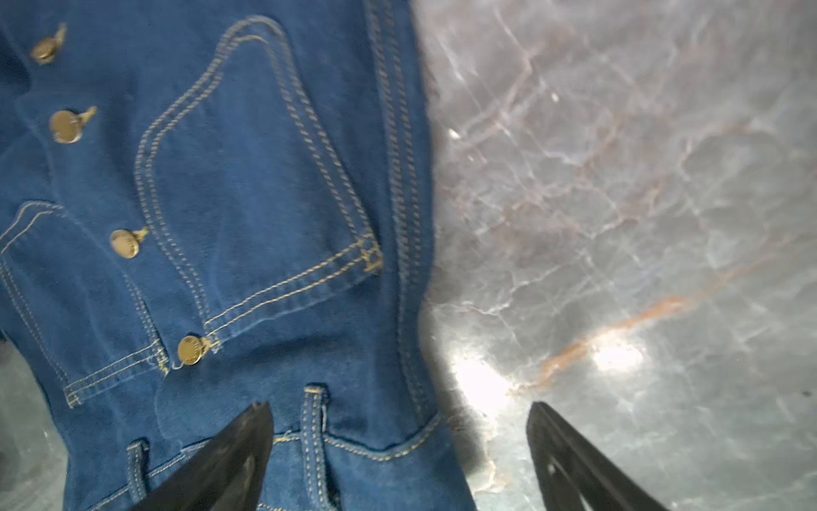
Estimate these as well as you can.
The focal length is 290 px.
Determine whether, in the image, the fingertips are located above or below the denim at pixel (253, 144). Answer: below
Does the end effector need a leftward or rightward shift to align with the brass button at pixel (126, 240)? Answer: left
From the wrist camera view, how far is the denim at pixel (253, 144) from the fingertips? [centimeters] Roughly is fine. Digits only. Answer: 12
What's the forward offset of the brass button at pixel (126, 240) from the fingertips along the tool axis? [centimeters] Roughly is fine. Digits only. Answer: 8
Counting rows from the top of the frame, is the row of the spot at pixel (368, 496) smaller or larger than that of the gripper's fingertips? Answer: larger
